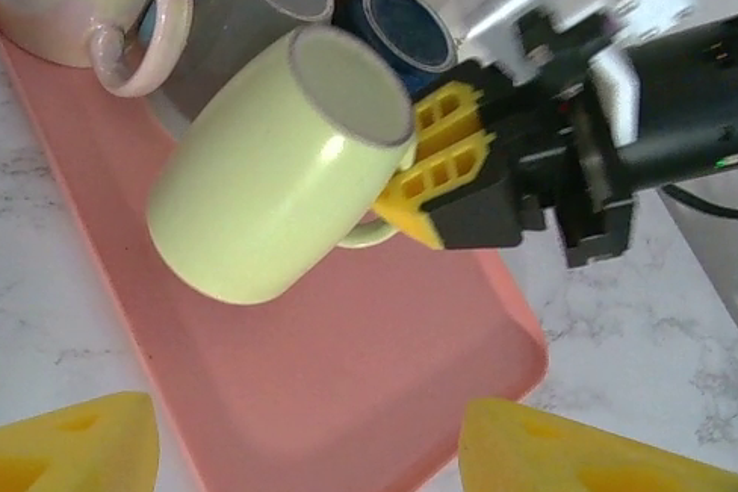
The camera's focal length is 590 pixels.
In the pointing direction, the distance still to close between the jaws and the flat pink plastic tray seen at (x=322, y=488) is 12.7 centimeters.
